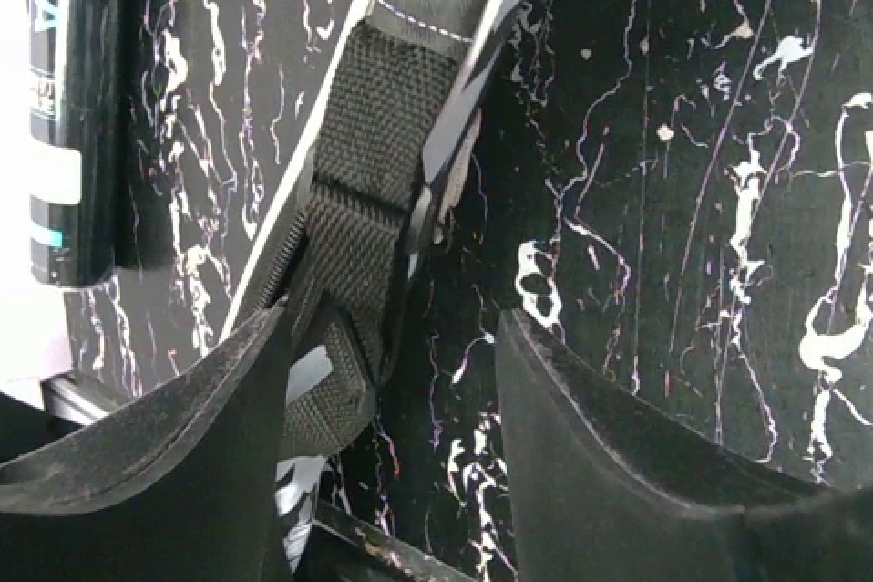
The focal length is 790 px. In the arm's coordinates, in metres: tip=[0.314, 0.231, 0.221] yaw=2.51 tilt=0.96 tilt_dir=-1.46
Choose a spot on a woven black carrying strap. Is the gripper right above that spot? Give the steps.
Woven black carrying strap: at (369, 192)
Spot straight below the gripper: (777, 195)
Error right in the picture ~ -0.098 m
Error up in the picture ~ 0.003 m
Picture right, in the arm's axes = (cos(yaw), sin(yaw)) = (cos(2.51), sin(2.51)) = (-0.807, 0.590)
Picture up, in the arm's axes = (-sin(yaw), cos(yaw)) = (-0.590, -0.807)
Move = error right * picture right + error up * picture up = -0.098 * (-0.807, 0.590) + 0.003 * (-0.590, -0.807) = (0.077, -0.060) m
New position = tip + move = (0.314, 0.231) + (0.077, -0.060) = (0.391, 0.171) m
Length of the move = sqrt(0.077**2 + (-0.060)**2) = 0.098 m
Lined up (within 0.02 m)? 0.098 >= 0.02, so no
